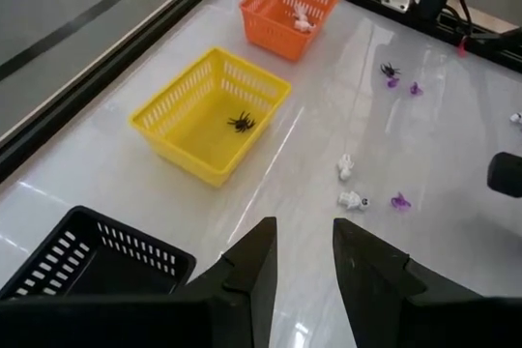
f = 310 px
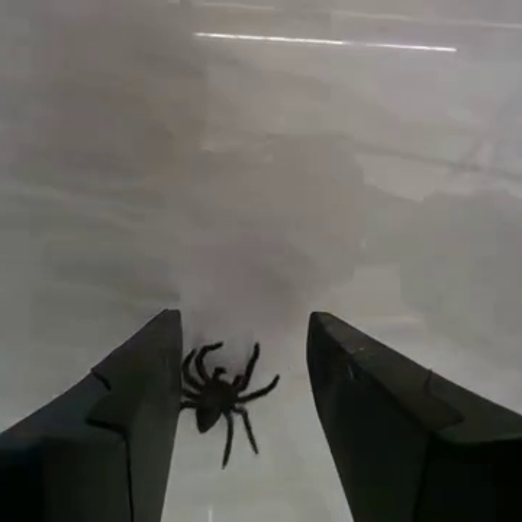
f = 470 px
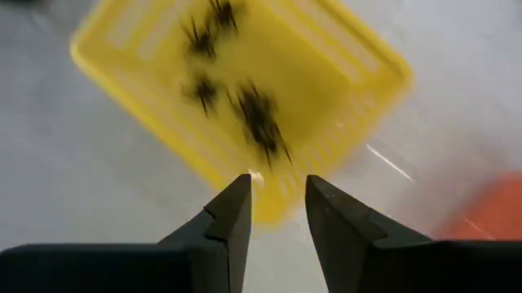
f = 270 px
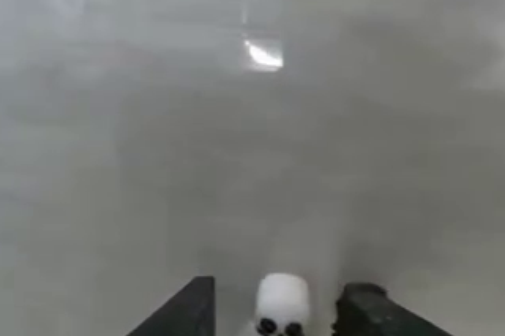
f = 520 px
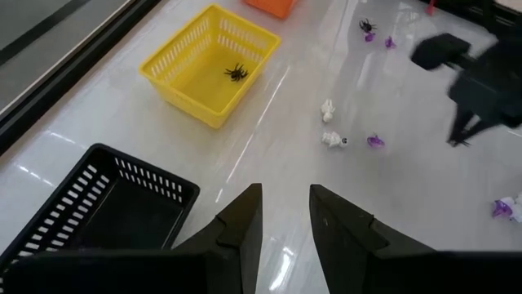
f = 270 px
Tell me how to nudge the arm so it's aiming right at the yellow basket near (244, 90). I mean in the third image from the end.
2.1 cm to the left, then 2.7 cm up
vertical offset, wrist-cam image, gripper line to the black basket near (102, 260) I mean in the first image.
11.2 cm down
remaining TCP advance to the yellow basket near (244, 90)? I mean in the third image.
Roughly 9.5 cm
